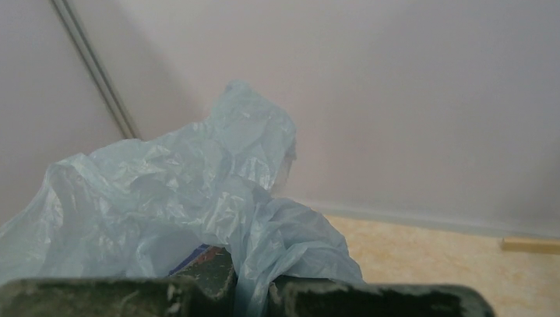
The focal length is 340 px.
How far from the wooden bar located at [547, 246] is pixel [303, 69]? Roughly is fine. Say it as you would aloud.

fifty-two centimetres

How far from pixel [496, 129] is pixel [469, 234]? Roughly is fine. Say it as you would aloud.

twenty-two centimetres

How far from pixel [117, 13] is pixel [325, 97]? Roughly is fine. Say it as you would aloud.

forty-six centimetres

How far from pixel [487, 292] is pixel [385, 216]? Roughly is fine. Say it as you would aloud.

twenty-three centimetres

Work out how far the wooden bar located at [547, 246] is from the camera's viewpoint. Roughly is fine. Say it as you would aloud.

fifty-nine centimetres

